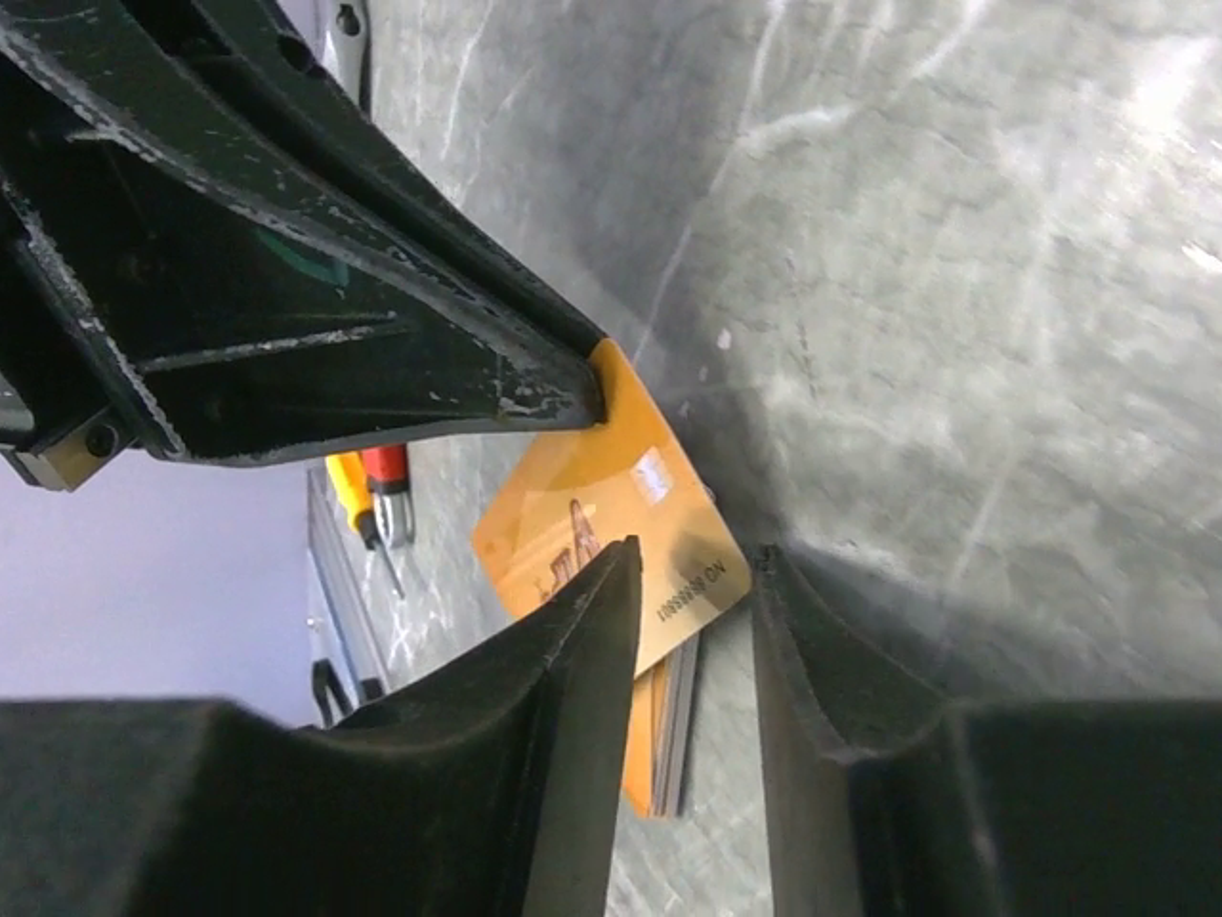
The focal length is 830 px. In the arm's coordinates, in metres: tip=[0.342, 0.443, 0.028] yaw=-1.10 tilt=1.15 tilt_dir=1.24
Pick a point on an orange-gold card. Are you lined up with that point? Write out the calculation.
Orange-gold card: pixel (600, 486)
Going straight down, the gripper lands at: (716, 554)
Error right in the image ≈ -0.028 m
Error up in the image ≈ 0.009 m
Image right, in the arm's axes = (cos(yaw), sin(yaw)) = (cos(-1.10), sin(-1.10)) = (0.454, -0.891)
Image up, in the arm's axes = (-sin(yaw), cos(yaw)) = (0.891, 0.454)
Move = error right · image right + error up · image up = -0.028 · (0.454, -0.891) + 0.009 · (0.891, 0.454) = (-0.005, 0.029) m
Goal = tip + move = (0.342, 0.443) + (-0.005, 0.029) = (0.337, 0.472) m
Length of the move = √((-0.005)² + 0.029²) = 0.029 m
Lined up (within 0.02 m)? 0.029 ≥ 0.02, so no
